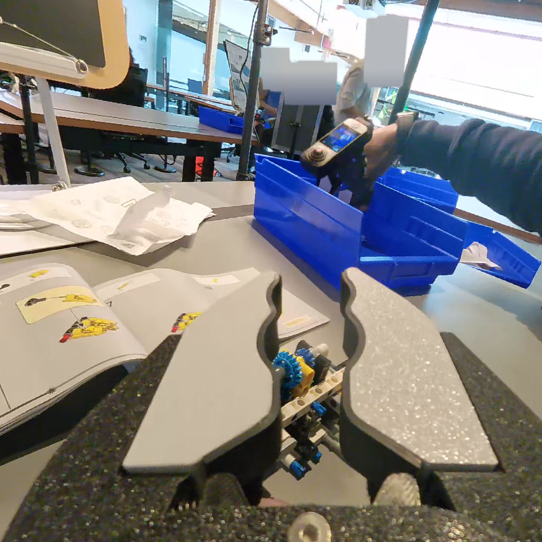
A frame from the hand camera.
closer one (the spot at pixel (130, 102), the spot at pixel (205, 482)): the spot at pixel (205, 482)
the spot at pixel (529, 169) depth value: 44.0 cm
the spot at pixel (10, 136) camera distance: 172.6 cm
the spot at pixel (522, 448) depth value: 5.6 cm
camera range to the spot at pixel (171, 395): 7.8 cm
the spot at pixel (415, 358) depth value: 7.9 cm
dist the spot at pixel (529, 169) to the spot at pixel (10, 136): 198.4 cm
the spot at pixel (171, 395) to the spot at pixel (522, 448) straight line: 7.2 cm
